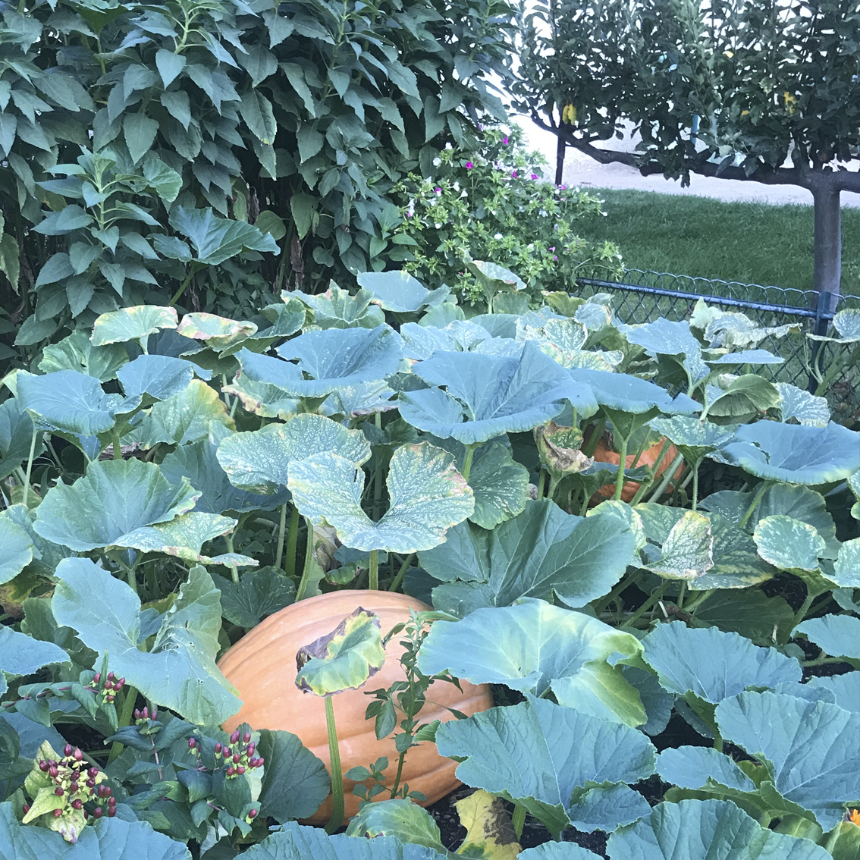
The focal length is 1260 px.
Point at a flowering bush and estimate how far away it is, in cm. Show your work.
Location: (495, 219)
Edge pixels: (401, 205), (617, 249)
Span in the image = sqrt((617 - 401)**2 + (249 - 205)**2) = 220 px
Actual span ~ 81.1 cm
Distance = focal length * actual span / span in the image = 1260 * 81.1 / 220 = 464.5 cm
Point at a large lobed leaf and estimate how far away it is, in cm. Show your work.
Location: (171, 648)
Edge pixels: (58, 570), (240, 703)
Span in the image = sqrt((240 - 58)**2 + (703 - 570)**2) = 225 px
Actual span ~ 34.4 cm
Distance = focal length * actual span / span in the image = 1260 * 34.4 / 225 = 192.6 cm
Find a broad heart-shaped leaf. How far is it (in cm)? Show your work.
Location: (538, 657)
Edge pixels: (430, 631), (638, 693)
Span in the image = sqrt((638 - 430)**2 + (693 - 631)**2) = 217 px
Actual span ~ 33.7 cm
Distance = focal length * actual span / span in the image = 1260 * 33.7 / 217 = 195.7 cm
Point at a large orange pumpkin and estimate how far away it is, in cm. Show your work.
Location: (306, 710)
Edge pixels: (244, 637), (456, 764)
Span in the image = sqrt((456 - 244)**2 + (764 - 637)**2) = 247 px
Actual span ~ 43.1 cm
Distance = focal length * actual span / span in the image = 1260 * 43.1 / 247 = 219.9 cm
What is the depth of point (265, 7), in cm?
366.7
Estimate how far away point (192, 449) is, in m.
2.470
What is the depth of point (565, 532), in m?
2.349
